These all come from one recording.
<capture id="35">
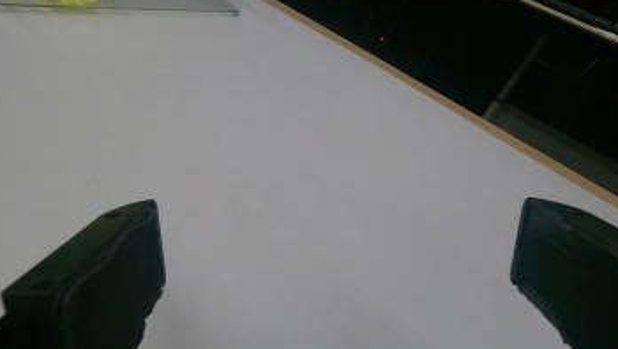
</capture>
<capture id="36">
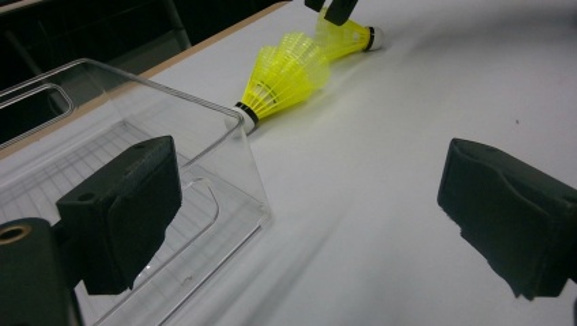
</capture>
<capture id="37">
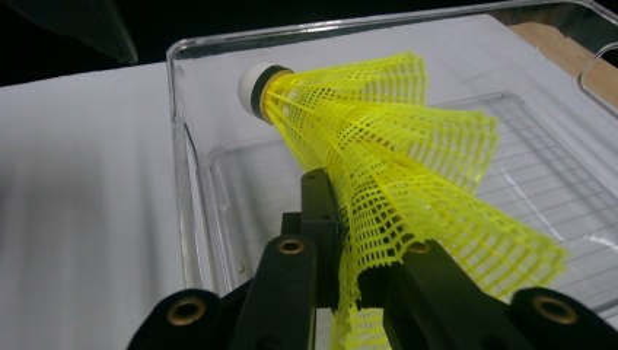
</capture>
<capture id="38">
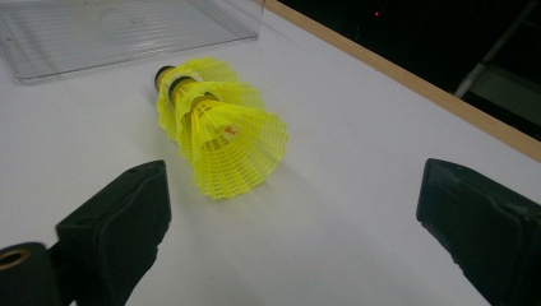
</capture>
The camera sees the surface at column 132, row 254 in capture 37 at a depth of 0.164 meters.
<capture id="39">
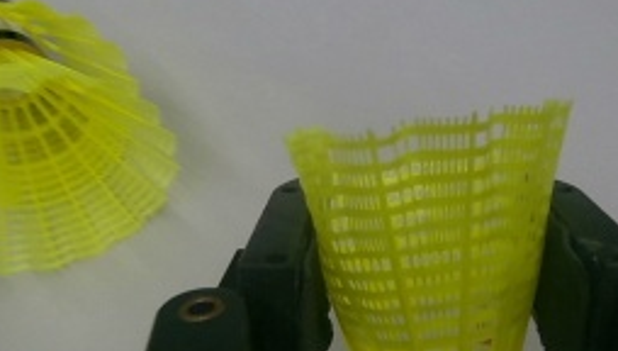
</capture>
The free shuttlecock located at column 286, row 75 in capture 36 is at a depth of 0.272 meters.
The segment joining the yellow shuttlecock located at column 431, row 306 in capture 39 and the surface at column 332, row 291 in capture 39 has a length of 0.016 meters.
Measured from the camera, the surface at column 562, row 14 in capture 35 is 1.166 meters away.
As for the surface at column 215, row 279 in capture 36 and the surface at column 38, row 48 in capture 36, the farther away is the surface at column 38, row 48 in capture 36.
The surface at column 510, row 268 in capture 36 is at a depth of 0.071 meters.
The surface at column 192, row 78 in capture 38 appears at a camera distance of 0.203 meters.
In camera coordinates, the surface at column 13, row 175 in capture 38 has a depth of 0.165 meters.
